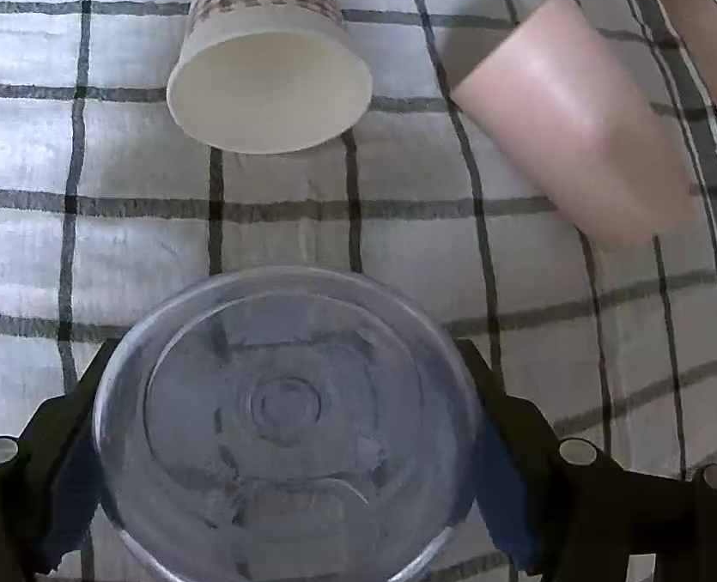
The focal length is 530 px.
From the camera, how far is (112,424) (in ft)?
0.279

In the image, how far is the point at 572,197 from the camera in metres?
0.212

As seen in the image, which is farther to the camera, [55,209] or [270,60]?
[55,209]

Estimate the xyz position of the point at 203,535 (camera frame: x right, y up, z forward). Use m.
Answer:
(-0.025, -0.043, 0.082)

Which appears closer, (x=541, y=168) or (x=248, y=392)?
(x=248, y=392)

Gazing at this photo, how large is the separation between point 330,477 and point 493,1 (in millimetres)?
270

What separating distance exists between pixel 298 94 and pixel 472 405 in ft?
0.418

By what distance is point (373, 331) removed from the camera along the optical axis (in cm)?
9.9

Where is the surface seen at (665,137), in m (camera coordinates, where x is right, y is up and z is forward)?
(0.140, 0.061, 0.200)

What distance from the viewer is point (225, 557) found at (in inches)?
3.20

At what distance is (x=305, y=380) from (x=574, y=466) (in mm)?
49

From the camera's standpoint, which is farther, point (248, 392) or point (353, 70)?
point (353, 70)

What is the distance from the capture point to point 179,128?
19.7 cm

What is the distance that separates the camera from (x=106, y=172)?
186 millimetres

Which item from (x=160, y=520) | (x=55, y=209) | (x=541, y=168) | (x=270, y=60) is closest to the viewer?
(x=160, y=520)

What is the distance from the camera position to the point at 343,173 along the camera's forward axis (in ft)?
0.701

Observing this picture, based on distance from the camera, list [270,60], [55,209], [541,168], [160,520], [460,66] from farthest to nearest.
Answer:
[460,66] > [541,168] > [55,209] > [270,60] > [160,520]

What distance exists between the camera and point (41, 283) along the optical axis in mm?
173

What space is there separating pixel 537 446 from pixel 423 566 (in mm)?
30

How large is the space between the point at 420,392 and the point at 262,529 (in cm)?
3.8

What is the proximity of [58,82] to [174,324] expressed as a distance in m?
0.161

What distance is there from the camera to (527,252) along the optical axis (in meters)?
0.232

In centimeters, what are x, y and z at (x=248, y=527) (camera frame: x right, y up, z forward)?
(-1.8, -4.2, 8.5)
